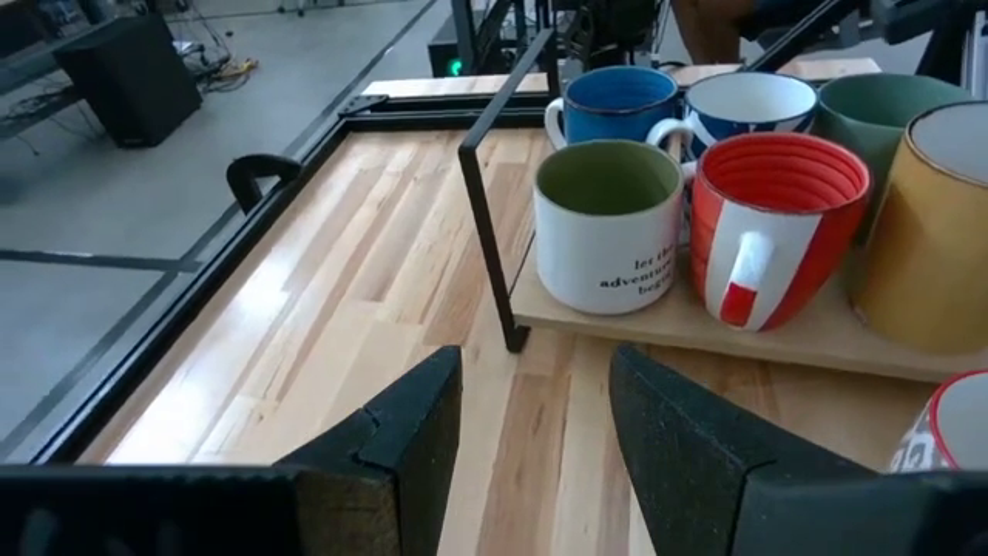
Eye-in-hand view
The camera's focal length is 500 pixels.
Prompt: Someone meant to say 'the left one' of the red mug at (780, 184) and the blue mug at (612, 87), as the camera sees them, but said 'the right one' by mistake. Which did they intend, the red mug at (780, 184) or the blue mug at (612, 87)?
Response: the blue mug

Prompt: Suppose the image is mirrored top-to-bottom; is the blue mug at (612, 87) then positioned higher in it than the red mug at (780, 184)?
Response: no

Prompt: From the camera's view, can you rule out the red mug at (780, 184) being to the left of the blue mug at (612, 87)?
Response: yes

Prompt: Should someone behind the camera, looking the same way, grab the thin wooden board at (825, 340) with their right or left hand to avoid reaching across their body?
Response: right

